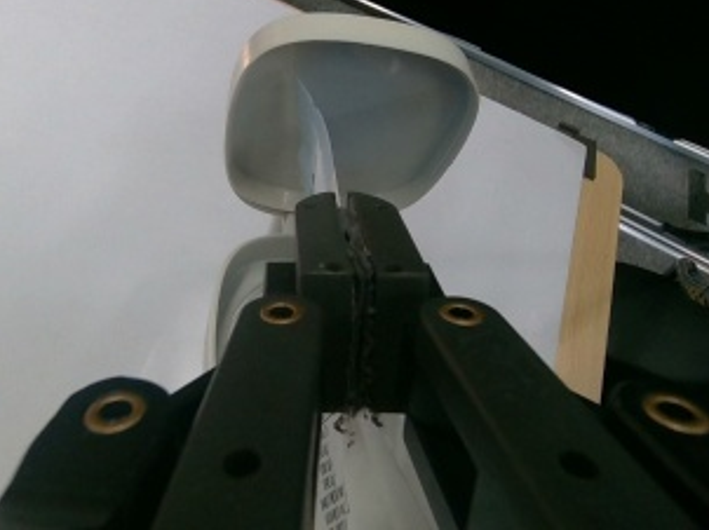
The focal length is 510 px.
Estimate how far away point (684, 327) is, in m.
0.37
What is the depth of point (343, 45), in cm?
13.3
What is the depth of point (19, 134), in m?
0.31
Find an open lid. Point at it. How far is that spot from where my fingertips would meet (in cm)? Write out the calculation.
Where the fingertips would meet: pixel (353, 257), depth: about 11.2 cm
Open lid: pixel (350, 109), depth: about 15.6 cm
Ahead = object depth - fingertip depth = 15.6 - 11.2 = 4.4 cm
Right of the fingertips: about 0.3 cm
Down from the fingertips: about -4.5 cm
Straight-line distance = sqrt(ahead^2 + right^2 + down^2) = sqrt(4.4^2 + 0.3^2 + (-4.5)^2) = 6.3 cm
